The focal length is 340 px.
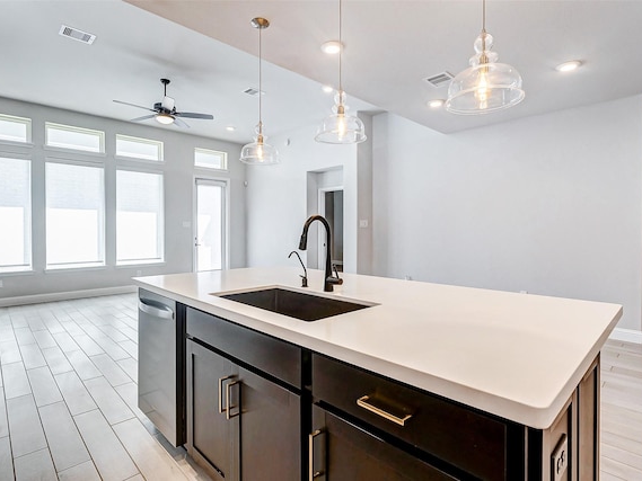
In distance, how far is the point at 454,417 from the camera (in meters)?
0.71

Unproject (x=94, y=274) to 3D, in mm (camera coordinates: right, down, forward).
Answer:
(-4008, 600, 6172)

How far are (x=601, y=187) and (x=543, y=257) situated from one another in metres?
0.98

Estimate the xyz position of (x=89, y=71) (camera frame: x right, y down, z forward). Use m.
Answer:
(-2.88, -2.11, 4.35)

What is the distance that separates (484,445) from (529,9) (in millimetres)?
2674

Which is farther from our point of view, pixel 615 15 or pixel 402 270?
pixel 402 270

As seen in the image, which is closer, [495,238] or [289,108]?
[495,238]

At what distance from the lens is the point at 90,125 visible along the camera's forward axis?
606cm

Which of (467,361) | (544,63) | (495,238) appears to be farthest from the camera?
(495,238)

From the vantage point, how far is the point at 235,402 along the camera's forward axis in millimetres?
1367

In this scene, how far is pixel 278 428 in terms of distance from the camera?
1171mm

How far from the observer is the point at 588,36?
2.49 metres

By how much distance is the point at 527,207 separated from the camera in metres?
4.23

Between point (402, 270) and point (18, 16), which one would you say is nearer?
point (18, 16)

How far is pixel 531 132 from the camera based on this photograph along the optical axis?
4.16m

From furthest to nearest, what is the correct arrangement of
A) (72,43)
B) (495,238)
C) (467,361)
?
(495,238) > (72,43) > (467,361)

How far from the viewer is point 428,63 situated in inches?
116

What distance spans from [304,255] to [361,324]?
19.1ft

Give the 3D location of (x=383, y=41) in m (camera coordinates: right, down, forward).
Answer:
(0.48, -1.53, 2.61)

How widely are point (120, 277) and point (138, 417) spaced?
15.8 feet

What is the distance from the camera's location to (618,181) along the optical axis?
3661 millimetres

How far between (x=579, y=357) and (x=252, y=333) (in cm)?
100

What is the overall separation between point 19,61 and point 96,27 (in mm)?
1561
